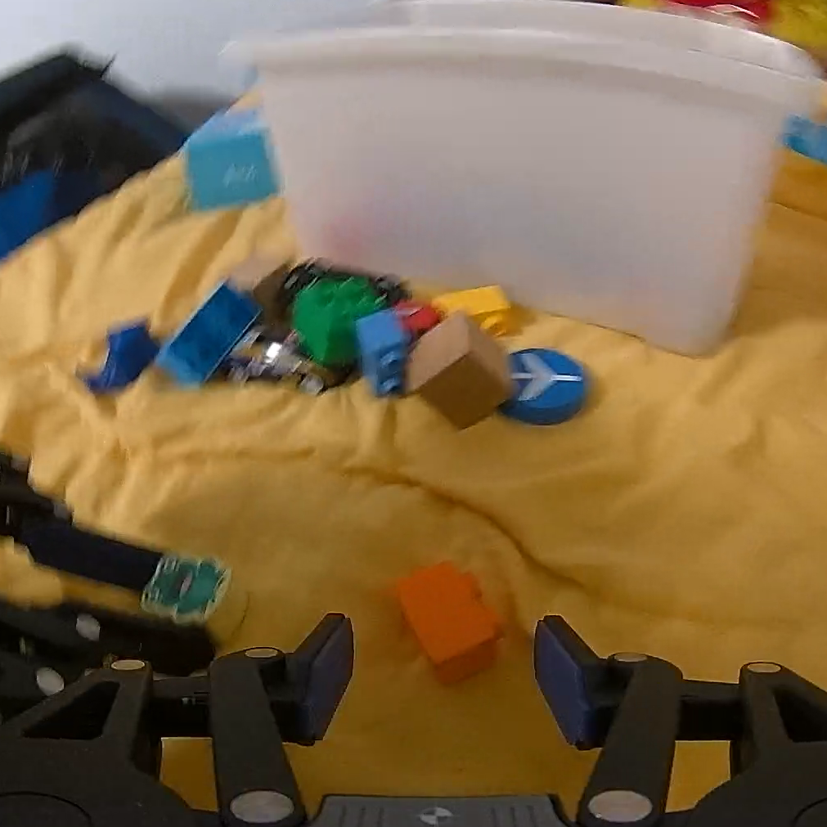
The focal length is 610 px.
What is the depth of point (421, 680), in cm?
16.5
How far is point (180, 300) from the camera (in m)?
0.298
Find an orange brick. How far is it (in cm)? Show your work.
Position in the image: (448, 620)
Endpoints: (423, 567), (479, 671)
Size in pixels = √((479 - 423)² + (671 - 567)²) = 118 px
True size ≈ 3.4 cm
Depth = focal length × true size / size in pixels = 610 × 3.4 / 118 = 17.6 cm
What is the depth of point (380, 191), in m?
0.264
